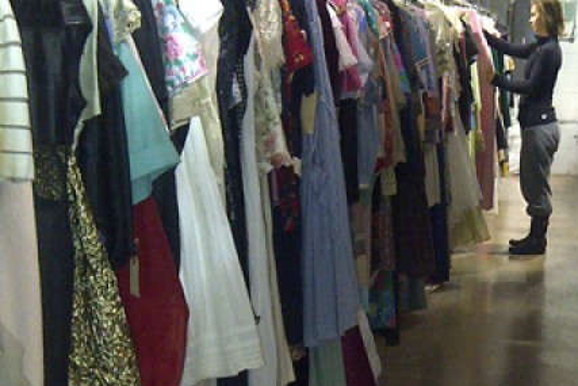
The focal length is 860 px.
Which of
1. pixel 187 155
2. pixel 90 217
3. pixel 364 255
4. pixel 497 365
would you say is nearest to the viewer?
pixel 90 217

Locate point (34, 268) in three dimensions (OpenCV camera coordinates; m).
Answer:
(-0.39, 0.12, 1.34)

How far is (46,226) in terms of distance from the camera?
142cm

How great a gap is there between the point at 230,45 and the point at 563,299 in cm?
367

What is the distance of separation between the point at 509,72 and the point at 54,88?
689 centimetres

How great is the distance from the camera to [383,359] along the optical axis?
4.03 meters

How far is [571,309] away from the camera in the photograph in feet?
15.8

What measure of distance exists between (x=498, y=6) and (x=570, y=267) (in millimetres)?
4535

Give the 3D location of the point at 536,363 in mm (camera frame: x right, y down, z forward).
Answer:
(1150, 792, 3985)

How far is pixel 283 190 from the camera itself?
2.31 metres

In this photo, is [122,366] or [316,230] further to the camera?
[316,230]

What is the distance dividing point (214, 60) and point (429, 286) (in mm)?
3620

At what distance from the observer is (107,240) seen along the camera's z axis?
4.97ft

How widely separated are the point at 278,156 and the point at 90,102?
0.82 metres

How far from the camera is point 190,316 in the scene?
1.75 meters

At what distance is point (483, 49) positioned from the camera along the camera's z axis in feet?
18.4

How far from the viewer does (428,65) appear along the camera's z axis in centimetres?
385

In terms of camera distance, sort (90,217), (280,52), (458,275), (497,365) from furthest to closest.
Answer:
(458,275), (497,365), (280,52), (90,217)

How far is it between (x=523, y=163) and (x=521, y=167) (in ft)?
0.19

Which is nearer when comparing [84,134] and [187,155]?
[84,134]

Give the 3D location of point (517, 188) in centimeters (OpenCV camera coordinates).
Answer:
(240, -4, 898)

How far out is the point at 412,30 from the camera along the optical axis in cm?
366

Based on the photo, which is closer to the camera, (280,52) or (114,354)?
(114,354)
